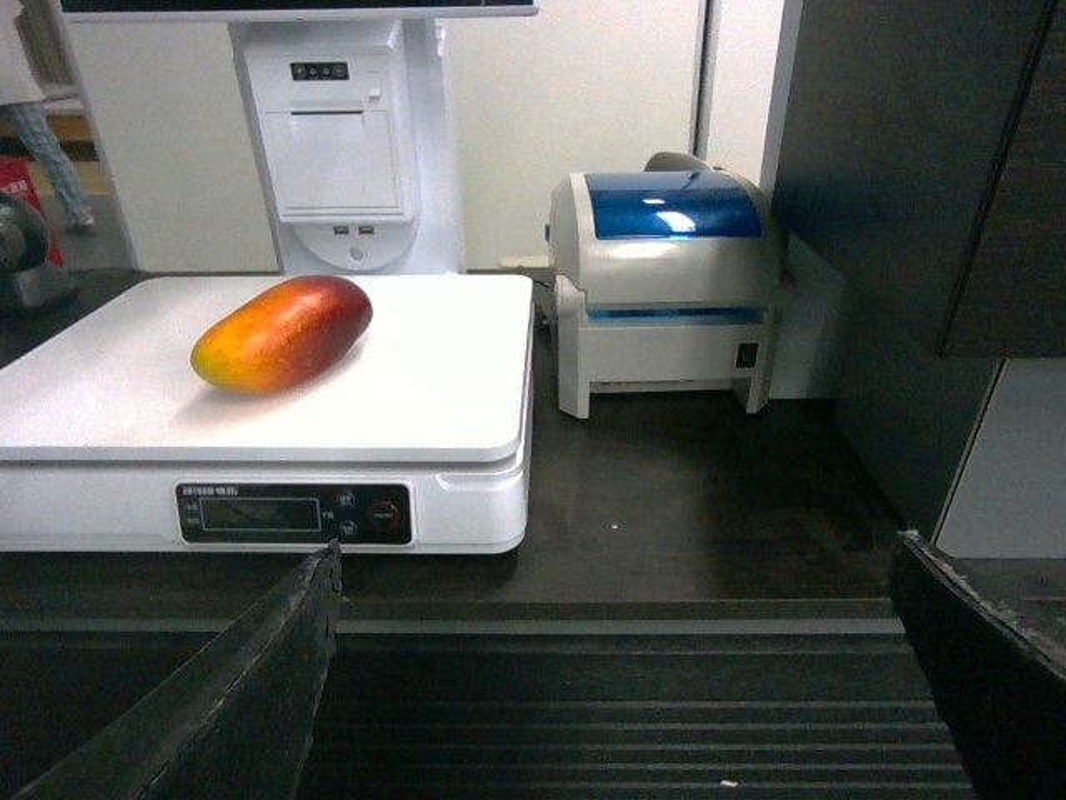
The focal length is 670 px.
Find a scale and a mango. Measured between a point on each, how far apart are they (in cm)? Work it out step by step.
Scale: at (435, 469), depth ≈ 37.2 cm
Mango: at (285, 334), depth ≈ 39.2 cm
Offset across the image ≈ 11.9 cm
Depth offset = 39.2 - 37.2 = 2.0 cm
Distance = √(offset across the image² + depth offset²) = √(11.9² + 2.0²) = 12.1 cm
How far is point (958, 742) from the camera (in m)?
0.086
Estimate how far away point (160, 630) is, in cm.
39.1
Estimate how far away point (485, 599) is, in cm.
38.5
